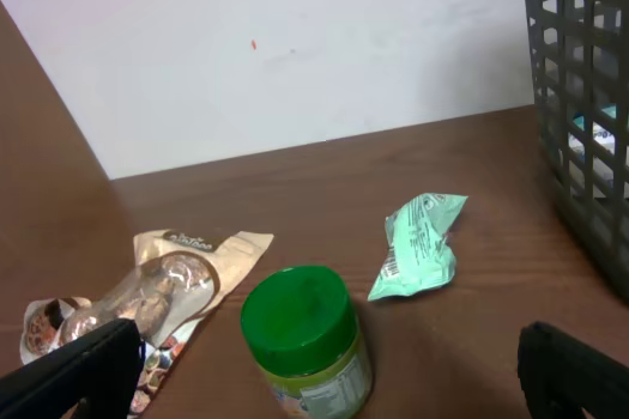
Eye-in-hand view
If the green-lidded jar were moved halfway toward the mint packet seen at column 419, row 262, would it then be right of the mint packet seen at column 419, row 262 in the camera's view? no
In a mirror-image copy of this picture, where would the green-lidded jar be relative to the mint packet seen at column 419, row 262: right or left? right
